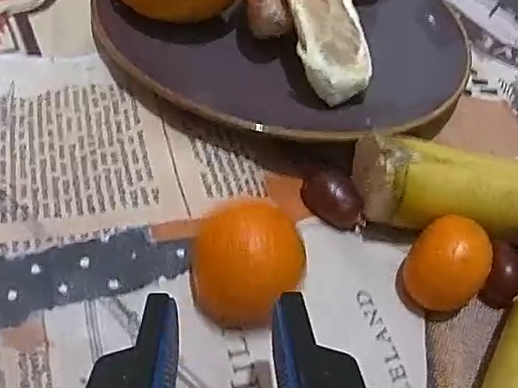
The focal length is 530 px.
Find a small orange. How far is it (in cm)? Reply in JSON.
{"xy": [250, 263], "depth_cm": 14.6}
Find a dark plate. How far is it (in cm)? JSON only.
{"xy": [399, 71], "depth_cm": 24.7}
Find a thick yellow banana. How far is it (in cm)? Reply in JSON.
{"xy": [476, 191], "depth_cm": 17.7}
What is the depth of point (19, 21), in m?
0.229
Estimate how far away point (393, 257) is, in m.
0.187
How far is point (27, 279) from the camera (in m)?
0.157
